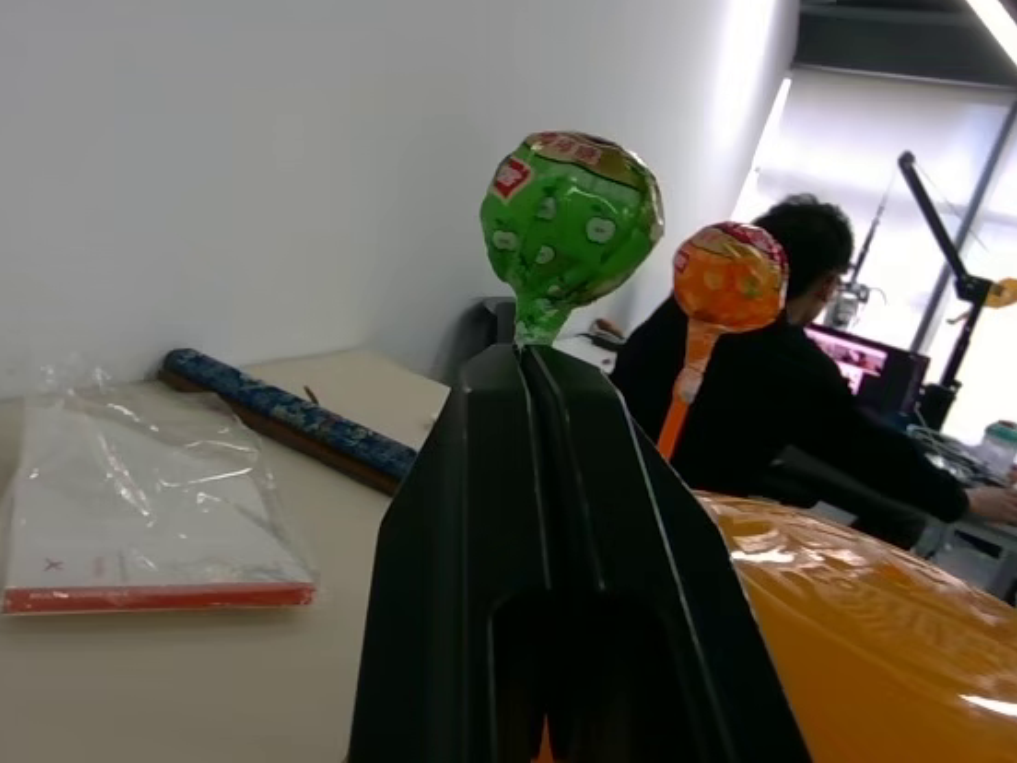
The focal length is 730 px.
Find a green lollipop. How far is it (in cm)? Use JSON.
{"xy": [572, 201], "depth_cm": 11.7}
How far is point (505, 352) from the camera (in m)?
0.091
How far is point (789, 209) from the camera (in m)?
1.060
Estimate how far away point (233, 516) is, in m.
0.479
